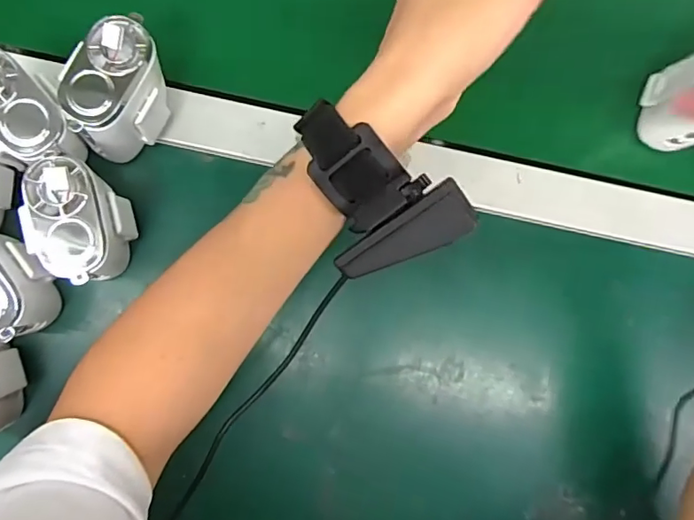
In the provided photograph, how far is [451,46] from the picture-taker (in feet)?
0.748

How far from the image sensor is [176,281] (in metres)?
0.264

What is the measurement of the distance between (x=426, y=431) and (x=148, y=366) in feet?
0.704

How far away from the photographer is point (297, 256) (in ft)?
0.897

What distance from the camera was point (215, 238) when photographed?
0.263 meters

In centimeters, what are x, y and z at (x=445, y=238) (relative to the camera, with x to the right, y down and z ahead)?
(4.5, -1.1, 26.7)

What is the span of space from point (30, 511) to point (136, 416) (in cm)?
6.1

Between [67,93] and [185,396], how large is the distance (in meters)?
0.180

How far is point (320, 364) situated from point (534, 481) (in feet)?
0.567

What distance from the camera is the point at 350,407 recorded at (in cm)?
38.0

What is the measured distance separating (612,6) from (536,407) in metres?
0.331

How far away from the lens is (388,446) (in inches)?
15.19

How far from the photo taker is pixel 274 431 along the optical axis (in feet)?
1.189

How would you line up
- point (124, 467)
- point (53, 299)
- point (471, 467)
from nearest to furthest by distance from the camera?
point (124, 467) → point (53, 299) → point (471, 467)

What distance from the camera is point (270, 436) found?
362 mm

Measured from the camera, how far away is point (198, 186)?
14.81 inches

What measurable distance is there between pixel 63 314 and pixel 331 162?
22.9 centimetres

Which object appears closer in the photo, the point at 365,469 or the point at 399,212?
the point at 399,212

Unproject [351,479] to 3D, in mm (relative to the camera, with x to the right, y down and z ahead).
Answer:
(0, 150, 377)

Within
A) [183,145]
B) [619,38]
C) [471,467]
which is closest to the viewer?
[183,145]

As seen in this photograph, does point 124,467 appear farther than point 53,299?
No

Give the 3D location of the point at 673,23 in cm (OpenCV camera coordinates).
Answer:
(25.2, -18.8, 45.7)
